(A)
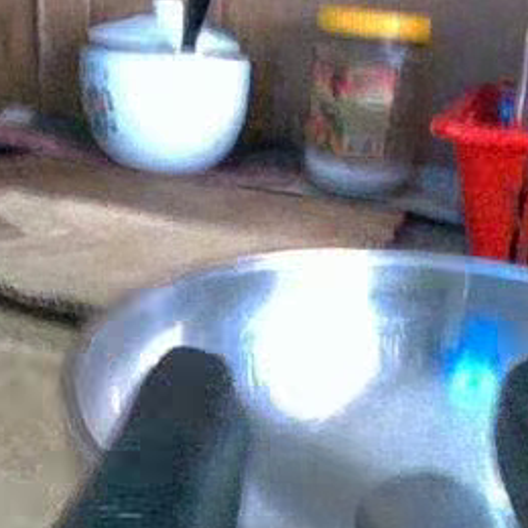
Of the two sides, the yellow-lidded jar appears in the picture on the right.
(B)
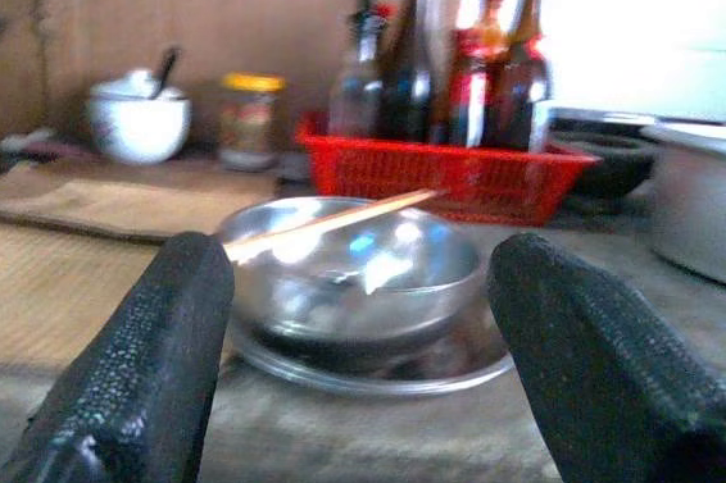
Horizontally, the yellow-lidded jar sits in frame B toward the left.
